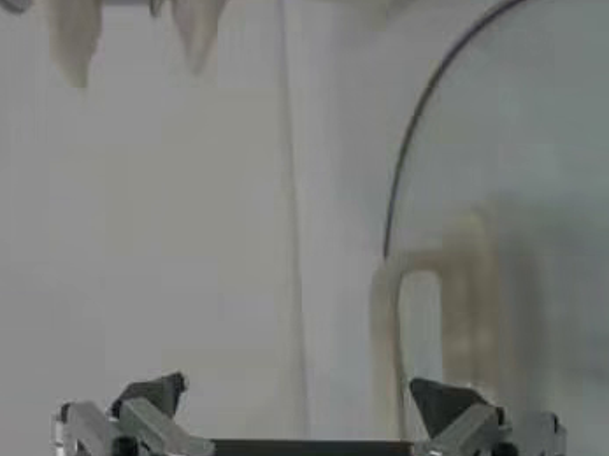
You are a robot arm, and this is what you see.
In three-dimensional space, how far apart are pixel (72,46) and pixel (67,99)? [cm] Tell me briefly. That's roughly 37.5 cm.
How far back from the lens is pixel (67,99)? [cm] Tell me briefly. Looks like 57.6 cm.
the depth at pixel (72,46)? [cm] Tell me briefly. It's roughly 23.5 cm from the lens.
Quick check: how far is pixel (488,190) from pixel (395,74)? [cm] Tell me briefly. roughly 12.0 cm
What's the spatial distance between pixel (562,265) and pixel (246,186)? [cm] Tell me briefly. Approximately 42.2 cm.
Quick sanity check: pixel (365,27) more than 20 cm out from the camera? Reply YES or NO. YES.
